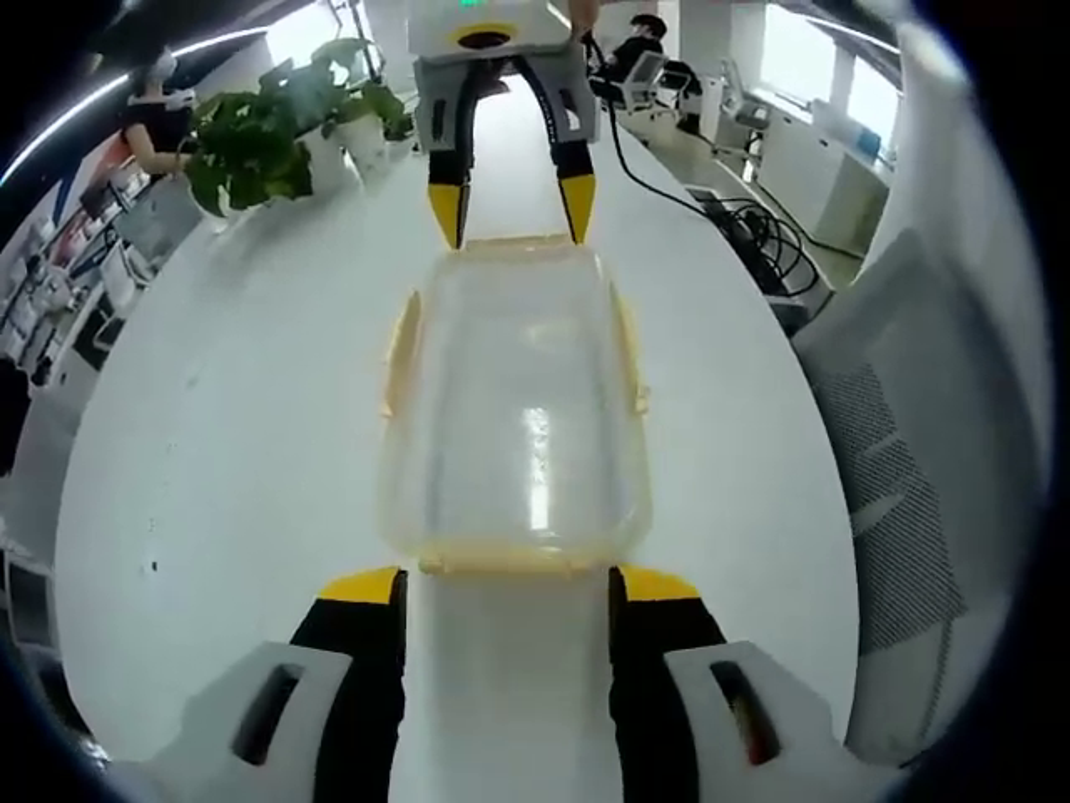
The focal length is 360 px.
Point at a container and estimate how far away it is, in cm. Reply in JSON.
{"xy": [514, 450], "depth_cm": 21.0}
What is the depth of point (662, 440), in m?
0.208
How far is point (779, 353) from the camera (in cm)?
23.5
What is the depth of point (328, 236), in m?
0.367
